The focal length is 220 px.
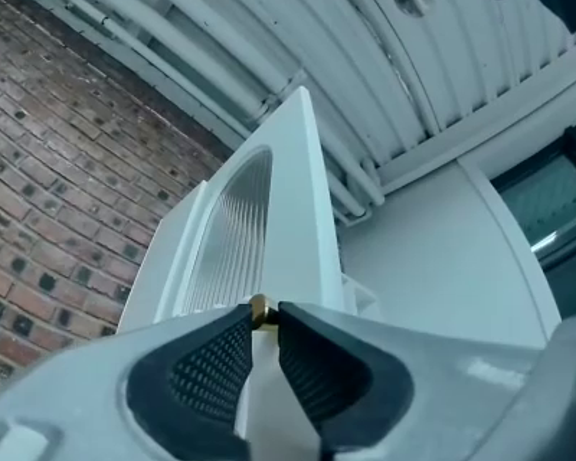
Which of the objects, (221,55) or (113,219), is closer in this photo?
(113,219)

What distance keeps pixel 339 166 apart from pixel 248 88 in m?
1.005

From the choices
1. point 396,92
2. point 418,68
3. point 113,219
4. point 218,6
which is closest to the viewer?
point 113,219

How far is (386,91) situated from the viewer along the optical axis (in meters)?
1.174

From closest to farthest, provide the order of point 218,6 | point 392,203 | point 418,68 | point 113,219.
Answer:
point 113,219 < point 218,6 < point 418,68 < point 392,203

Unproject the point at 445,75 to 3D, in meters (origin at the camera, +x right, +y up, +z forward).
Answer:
(1.057, 0.954, 1.040)

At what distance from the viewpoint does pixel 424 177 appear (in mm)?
1507

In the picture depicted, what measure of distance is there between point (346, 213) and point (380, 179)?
0.405 metres

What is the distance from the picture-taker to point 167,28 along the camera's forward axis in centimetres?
57.1

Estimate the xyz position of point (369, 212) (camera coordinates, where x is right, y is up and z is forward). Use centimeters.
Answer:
(58.5, 12.0, 152.7)

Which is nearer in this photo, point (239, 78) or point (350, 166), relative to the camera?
point (239, 78)

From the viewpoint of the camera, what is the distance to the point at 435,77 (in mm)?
1056

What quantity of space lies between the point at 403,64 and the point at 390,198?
97.0 cm

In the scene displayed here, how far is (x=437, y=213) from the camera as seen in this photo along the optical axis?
134.8 cm

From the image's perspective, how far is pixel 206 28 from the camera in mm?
586

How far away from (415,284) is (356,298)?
20.43 inches

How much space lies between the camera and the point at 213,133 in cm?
104.2

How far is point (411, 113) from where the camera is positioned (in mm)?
1292

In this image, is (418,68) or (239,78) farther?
(418,68)

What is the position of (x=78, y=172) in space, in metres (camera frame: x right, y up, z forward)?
(-0.624, 0.153, 0.468)

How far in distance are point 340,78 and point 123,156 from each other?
1.239m

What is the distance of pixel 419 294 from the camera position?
123.2 cm

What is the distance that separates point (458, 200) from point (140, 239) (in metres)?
1.748
